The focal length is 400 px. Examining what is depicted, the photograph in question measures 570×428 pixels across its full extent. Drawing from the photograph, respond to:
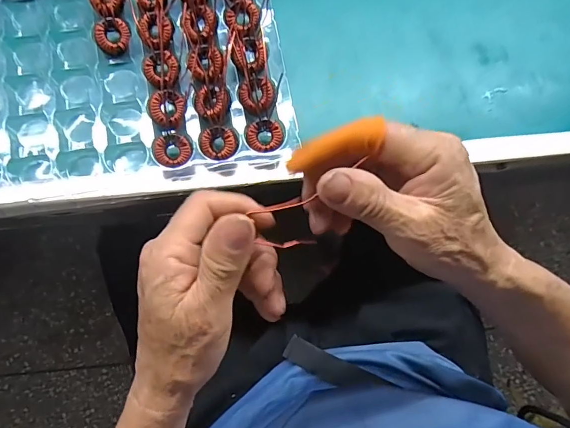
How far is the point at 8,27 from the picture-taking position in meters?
0.30

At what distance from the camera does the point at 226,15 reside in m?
0.32

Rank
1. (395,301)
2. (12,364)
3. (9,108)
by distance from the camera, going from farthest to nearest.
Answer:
(12,364), (395,301), (9,108)

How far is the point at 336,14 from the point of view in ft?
1.14

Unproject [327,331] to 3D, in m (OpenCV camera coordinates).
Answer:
(0.048, 0.136, 0.453)

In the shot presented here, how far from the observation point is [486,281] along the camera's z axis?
237 mm

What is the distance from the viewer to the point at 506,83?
0.35 metres

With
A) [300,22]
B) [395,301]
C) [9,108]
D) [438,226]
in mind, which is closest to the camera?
[438,226]

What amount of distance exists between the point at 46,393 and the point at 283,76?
0.96 meters

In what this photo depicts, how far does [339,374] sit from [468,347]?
5.60 inches

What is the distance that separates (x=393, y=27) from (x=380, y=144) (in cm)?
19.2

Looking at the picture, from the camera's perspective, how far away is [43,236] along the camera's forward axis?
3.090 ft

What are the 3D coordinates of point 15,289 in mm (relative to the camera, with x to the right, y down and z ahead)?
(-672, 189, 924)

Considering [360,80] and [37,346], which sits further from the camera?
[37,346]

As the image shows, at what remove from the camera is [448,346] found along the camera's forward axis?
0.40m

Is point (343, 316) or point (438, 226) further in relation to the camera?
point (343, 316)

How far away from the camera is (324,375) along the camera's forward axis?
1.230 ft

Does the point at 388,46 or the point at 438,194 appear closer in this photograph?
the point at 438,194

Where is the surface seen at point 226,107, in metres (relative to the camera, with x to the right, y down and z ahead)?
(-0.045, -0.078, 0.299)

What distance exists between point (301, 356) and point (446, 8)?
0.34 metres

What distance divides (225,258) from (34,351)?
97.5 centimetres

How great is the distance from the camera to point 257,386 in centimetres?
39.4

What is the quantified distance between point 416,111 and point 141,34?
0.741 ft
